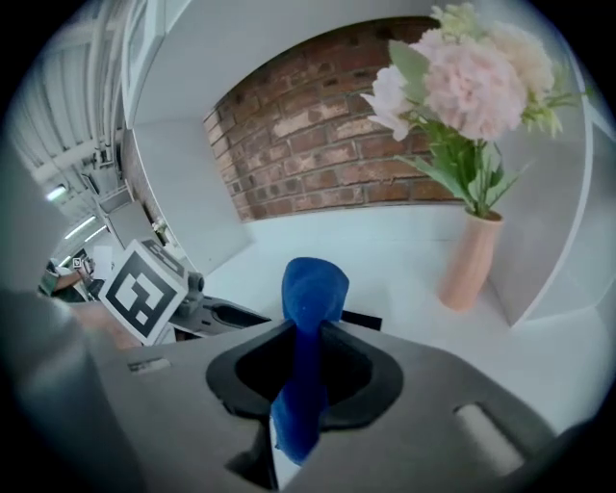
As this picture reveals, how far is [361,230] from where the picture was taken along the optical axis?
0.348 meters

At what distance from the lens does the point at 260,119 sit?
35.7cm

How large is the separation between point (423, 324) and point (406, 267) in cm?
11.7

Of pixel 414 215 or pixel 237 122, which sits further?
pixel 237 122

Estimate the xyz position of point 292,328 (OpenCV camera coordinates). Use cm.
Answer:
(-1.2, 5.9, 9.4)

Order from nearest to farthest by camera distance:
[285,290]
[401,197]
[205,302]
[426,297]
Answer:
1. [285,290]
2. [205,302]
3. [426,297]
4. [401,197]

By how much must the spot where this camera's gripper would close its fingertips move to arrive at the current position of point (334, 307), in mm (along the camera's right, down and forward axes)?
(27, -3, 5)

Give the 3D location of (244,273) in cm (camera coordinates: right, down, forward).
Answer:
(-17.2, 7.5, 36.5)

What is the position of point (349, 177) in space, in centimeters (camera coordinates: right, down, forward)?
(11.0, -18.5, 36.6)

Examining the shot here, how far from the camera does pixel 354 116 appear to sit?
27.5cm

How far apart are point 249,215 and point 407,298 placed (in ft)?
2.035

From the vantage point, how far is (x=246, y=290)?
304 mm

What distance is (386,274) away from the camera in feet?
0.790

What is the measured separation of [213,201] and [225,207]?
0.171 ft

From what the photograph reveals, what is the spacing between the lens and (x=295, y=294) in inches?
4.53

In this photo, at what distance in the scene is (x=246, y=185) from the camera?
0.522 m

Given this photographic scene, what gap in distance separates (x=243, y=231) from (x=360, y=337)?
0.565 metres

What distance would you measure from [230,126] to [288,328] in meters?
0.638

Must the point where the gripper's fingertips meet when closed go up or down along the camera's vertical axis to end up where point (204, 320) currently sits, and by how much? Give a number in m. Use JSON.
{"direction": "down", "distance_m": 0.021}

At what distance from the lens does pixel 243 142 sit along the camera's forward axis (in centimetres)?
41.9

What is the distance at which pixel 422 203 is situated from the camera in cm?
31.8

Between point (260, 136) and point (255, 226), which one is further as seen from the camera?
point (255, 226)

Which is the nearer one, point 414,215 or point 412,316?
point 412,316

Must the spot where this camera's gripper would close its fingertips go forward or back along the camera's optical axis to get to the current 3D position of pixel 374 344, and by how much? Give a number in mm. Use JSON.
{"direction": "back", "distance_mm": 45}

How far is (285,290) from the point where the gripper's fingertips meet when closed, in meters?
0.027

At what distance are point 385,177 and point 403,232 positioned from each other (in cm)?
14.8

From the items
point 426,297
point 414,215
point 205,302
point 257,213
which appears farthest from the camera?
point 257,213
